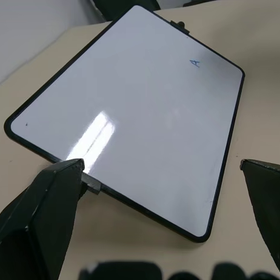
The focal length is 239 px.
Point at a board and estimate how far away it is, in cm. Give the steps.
Position in the image: (131, 115)
Endpoints: (65, 65), (226, 157)
Span in pixels = √((226 − 65)² + (157 − 65)²) = 185 px
True span ≈ 20.2 cm
Distance from the camera = focal length × true span ÷ span in pixels = 239 × 20.2 ÷ 185 = 26.1 cm
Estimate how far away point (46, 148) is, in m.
0.201
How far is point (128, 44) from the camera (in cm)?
30.2
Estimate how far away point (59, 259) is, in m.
0.074
